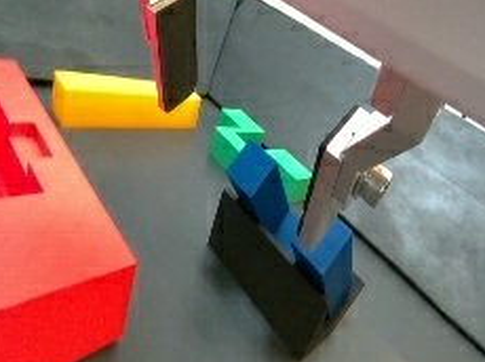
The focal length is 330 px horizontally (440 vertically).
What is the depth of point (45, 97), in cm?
40.7
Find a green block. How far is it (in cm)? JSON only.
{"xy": [296, 175], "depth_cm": 43.9}
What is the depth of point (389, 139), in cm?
8.7
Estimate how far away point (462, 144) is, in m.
0.448
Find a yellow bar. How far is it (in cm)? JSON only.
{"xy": [81, 99], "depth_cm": 37.4}
